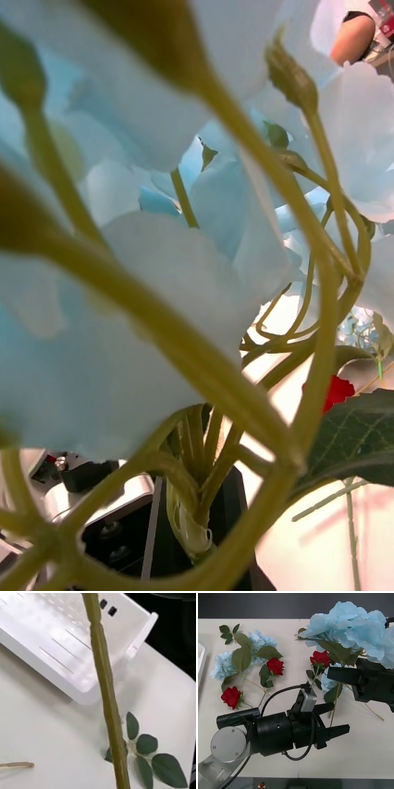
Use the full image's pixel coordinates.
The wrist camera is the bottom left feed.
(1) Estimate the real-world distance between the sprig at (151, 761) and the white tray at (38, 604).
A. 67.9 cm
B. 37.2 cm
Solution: B.
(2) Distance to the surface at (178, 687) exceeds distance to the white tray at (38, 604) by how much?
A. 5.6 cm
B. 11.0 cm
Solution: B.
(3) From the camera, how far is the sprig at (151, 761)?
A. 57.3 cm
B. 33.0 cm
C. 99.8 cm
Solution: A.
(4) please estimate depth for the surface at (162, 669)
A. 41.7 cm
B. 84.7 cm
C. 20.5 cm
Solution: B.
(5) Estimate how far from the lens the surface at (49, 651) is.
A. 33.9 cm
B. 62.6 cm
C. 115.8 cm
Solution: B.
